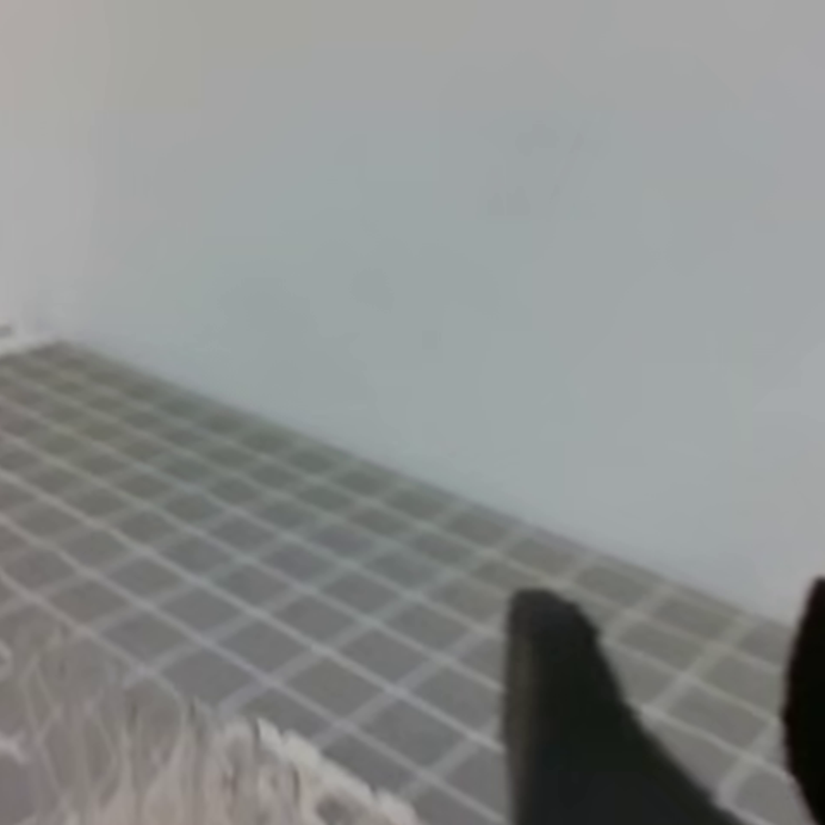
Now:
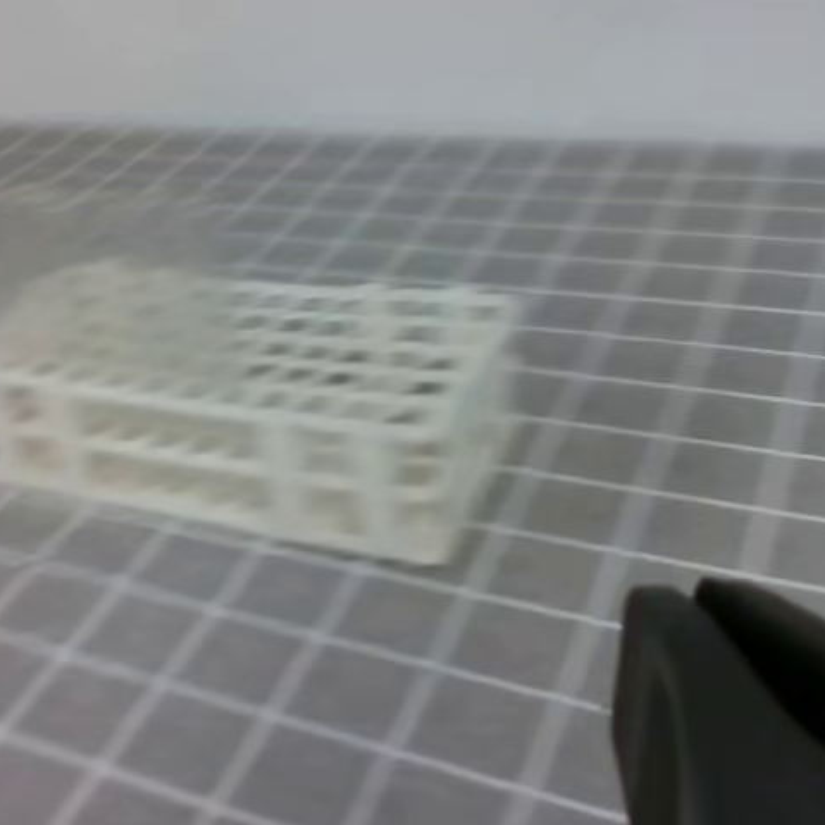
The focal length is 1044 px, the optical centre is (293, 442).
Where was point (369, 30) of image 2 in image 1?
[719, 483]
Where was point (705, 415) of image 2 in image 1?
out of view
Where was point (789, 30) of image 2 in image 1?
out of view
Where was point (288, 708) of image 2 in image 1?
out of view
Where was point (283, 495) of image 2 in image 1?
out of view
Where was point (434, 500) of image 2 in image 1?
out of view
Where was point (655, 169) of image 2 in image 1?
out of view
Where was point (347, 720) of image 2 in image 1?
out of view
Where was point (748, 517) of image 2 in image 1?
out of view
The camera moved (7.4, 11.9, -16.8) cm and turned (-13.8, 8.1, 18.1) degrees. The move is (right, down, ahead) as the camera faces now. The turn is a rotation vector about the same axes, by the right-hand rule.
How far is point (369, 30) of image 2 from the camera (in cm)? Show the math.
Match in image 1: (719, 483)
Lens distortion: small
Corrected for the turn = (719, 483) rotated by (13.8, -8.1, -18.1) degrees = (521, 125)
Parallax in x = 521 - 369 = 152 px
Pixels from centre = 521 - 293 = 228 px
Depth = (focal length * move right - pixels from centre * move ahead) / parallax = (1044 * 7.4 - 228 * (-16.8)) / 152 = (7725.6 - (-3830.4)) / 152 = 11556 / 152 = 76.0 cm
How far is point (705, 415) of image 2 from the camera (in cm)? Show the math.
Match in image 1: out of view, so can't triangulate
Depth by eye ~ 46.8 cm
